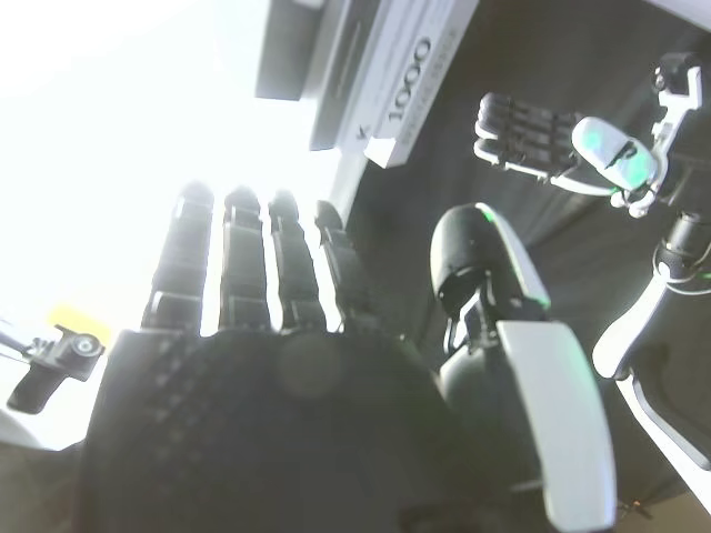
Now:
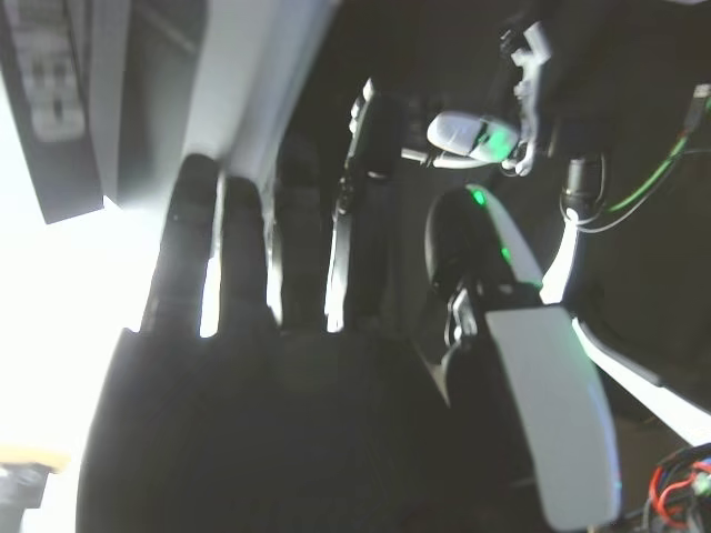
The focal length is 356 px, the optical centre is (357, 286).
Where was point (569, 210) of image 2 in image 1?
[662, 265]
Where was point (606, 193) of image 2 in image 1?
[705, 259]
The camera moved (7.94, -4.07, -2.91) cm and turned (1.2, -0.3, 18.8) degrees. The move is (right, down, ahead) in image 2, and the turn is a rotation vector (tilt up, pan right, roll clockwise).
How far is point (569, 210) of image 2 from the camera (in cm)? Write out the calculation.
In image 1: (662, 265)
Lens distortion: too large to triangulate
Estimated depth ≈ 44.2 cm
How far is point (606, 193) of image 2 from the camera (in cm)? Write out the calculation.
In image 1: (705, 259)
Lens distortion: too large to triangulate
Estimated depth ≈ 42.7 cm
